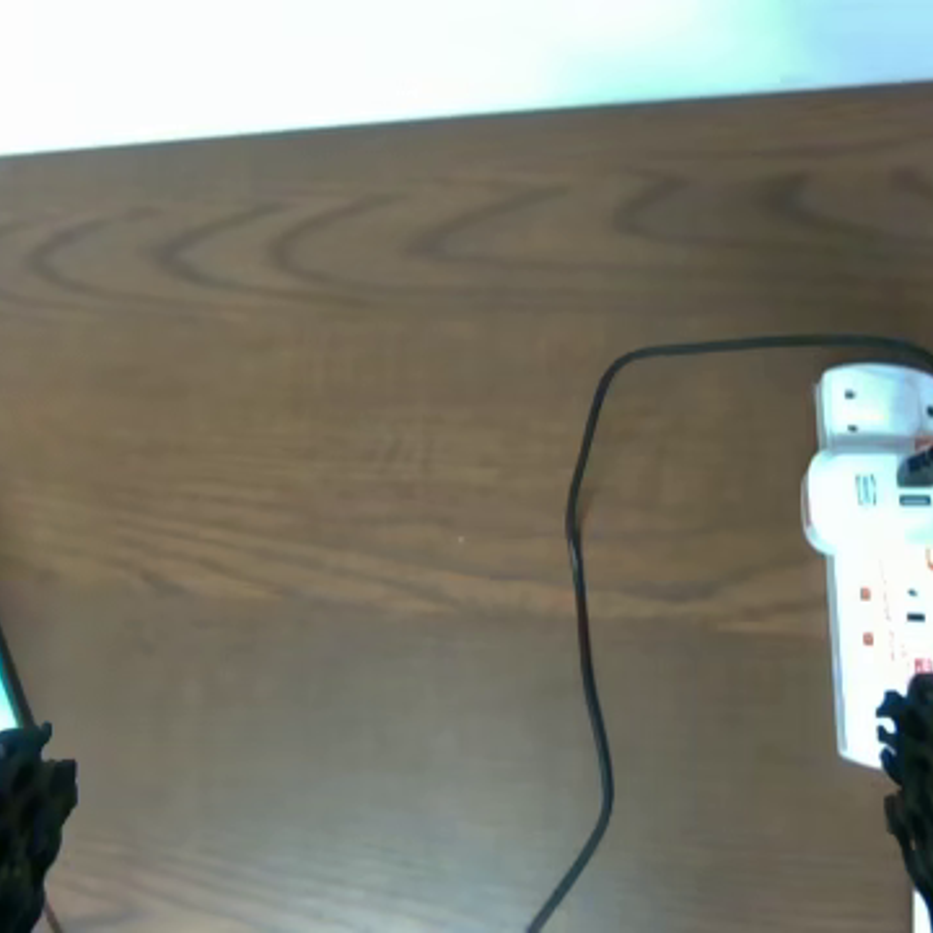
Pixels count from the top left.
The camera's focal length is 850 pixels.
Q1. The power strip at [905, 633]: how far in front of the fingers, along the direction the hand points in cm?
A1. approx. 26.5 cm

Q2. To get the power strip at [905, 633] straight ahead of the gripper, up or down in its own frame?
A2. down

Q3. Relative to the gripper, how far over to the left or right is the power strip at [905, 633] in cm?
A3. right by 22.4 cm

